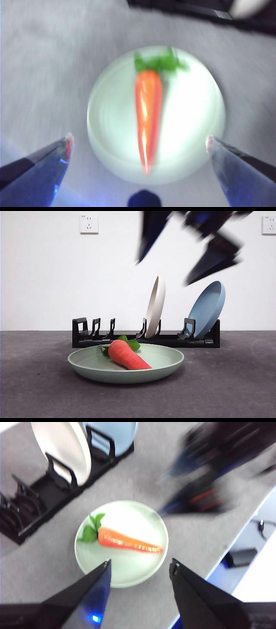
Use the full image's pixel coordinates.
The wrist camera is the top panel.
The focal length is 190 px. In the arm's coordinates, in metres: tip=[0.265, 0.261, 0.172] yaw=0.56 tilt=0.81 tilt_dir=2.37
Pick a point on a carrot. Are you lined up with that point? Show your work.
Carrot: pixel (148, 108)
Where the gripper would land if it went straight down: (166, 165)
Offset right in the image: about -0.019 m
Offset up in the image: about 0.073 m
Image right, in the arm's axes = (cos(yaw), sin(yaw)) = (cos(0.56), sin(0.56)) = (0.847, 0.531)
Image up, in the arm's axes = (-sin(yaw), cos(yaw)) = (-0.531, 0.847)
Move = offset right * image right + offset up * image up = -0.019 * (0.847, 0.531) + 0.073 * (-0.531, 0.847) = (-0.055, 0.052) m
New position = tip + move = (0.265, 0.261) + (-0.055, 0.052) = (0.210, 0.313) m
Distance to move = sqrt((-0.055)^2 + 0.052^2) = 0.076 m
Lined up (within 0.02 m)? 0.076 >= 0.02, so no
